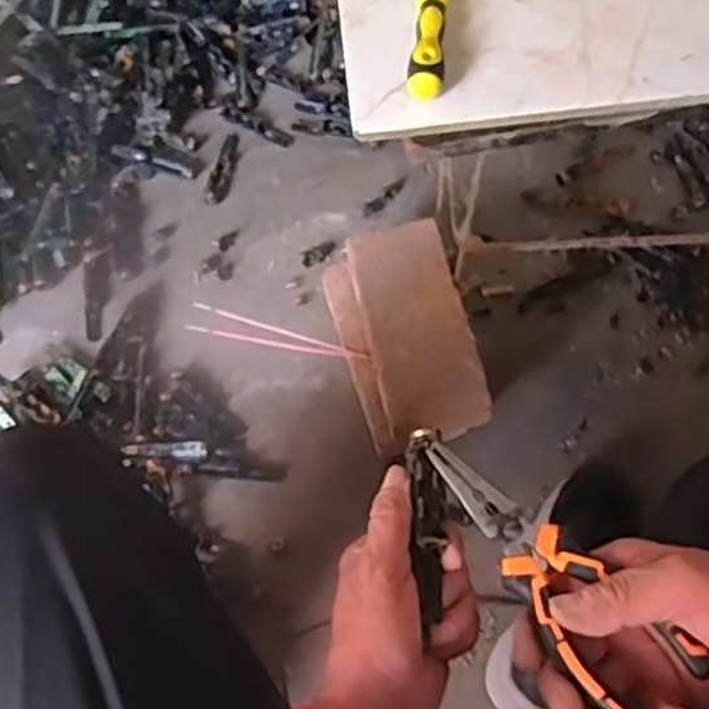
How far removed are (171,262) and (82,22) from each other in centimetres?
33.1

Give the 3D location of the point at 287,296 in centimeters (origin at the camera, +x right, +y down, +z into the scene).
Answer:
(-7.7, -6.6, 93.4)

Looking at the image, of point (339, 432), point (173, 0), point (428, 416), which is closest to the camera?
point (428, 416)

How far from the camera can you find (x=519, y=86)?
50.1cm

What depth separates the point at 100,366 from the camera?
896 mm

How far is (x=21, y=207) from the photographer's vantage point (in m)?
0.937

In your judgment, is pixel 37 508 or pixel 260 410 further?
pixel 260 410

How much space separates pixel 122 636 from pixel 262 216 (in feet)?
2.215

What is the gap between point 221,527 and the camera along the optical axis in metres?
0.838

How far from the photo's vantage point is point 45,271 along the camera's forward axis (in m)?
0.939

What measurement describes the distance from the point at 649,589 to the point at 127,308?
27.91 inches

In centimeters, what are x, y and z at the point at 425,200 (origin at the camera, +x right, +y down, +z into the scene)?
(8.2, -18.2, 97.3)

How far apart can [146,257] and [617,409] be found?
0.550 metres

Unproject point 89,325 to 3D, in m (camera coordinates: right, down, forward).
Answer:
(-0.303, -0.034, 0.926)

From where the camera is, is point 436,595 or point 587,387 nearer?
point 436,595

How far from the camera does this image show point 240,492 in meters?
0.851

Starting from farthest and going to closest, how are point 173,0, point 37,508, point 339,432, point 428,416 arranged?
point 173,0 → point 339,432 → point 428,416 → point 37,508

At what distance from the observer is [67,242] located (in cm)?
94.6

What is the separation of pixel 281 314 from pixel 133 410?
0.193 metres

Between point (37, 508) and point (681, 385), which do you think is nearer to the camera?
point (37, 508)

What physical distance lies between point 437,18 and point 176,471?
0.532 m

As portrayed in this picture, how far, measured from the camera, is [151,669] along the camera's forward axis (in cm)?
37.6

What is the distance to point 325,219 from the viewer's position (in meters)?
0.983
